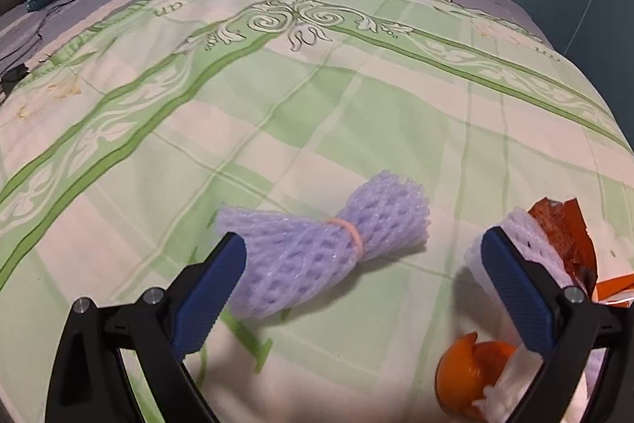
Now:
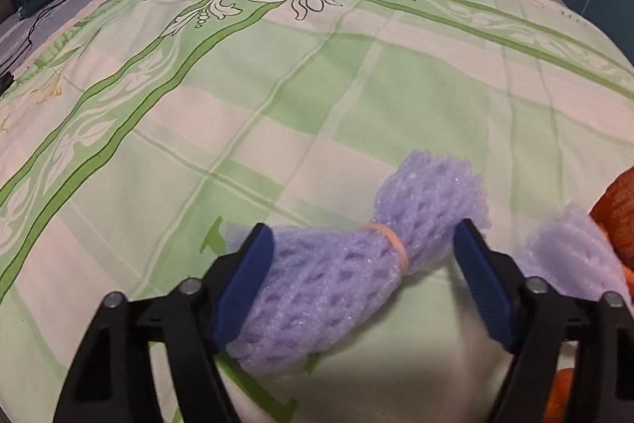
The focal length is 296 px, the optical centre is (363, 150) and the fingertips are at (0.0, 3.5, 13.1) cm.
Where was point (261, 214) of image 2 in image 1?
[256, 202]
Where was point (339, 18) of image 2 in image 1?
[328, 51]
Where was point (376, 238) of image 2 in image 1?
[345, 233]
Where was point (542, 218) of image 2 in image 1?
[483, 225]
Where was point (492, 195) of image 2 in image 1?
[440, 204]
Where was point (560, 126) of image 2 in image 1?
[512, 152]
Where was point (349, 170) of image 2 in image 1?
[326, 175]
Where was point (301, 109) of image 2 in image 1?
[292, 127]
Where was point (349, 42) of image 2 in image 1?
[335, 74]
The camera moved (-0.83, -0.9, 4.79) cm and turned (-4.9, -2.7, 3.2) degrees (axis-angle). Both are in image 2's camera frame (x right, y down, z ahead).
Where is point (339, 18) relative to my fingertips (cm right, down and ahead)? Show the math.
In image 1: (328, 51)
Lens distortion: small
With the camera's turn undone = (328, 51) rotated by (4.9, 2.7, -3.2) degrees = (335, 24)
Disparity in y = 24 − 18 = 6 px, too small to triangulate
Depth by eye ≈ 27.3 cm
Right of the camera ≈ -2.3 cm
Down from the camera ≈ -13.2 cm
From the fingertips = (right, down, depth) − fingertips = (-2.3, -13.2, 27.3) − (0.0, 3.5, 13.1) = (-2.3, -16.7, 14.2) cm
If I closed now, would that point be between the fingertips? no
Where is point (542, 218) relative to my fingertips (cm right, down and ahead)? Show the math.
In image 1: (483, 225)
Lens distortion: too large to triangulate
Depth by eye ≈ 15.3 cm
Right of the camera ≈ 11.0 cm
Down from the camera ≈ 4.1 cm
From the fingertips = (right, down, depth) − fingertips = (11.0, 4.1, 15.3) − (0.0, 3.5, 13.1) = (11.0, 0.6, 2.2) cm
If I closed now, would that point be between the fingertips? no
